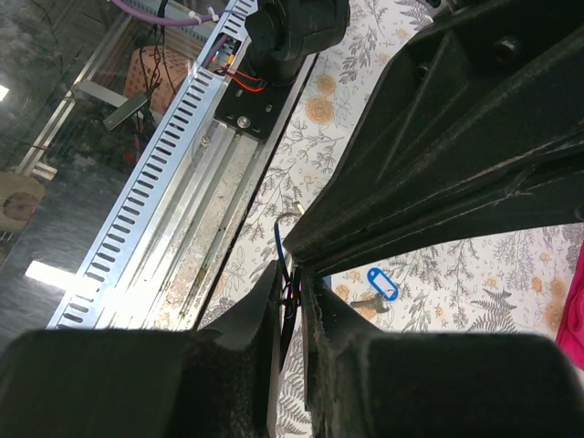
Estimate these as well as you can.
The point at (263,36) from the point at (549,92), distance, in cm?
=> 33.4 cm
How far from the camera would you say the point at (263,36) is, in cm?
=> 34.9 cm
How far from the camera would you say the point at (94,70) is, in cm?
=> 39.8 cm
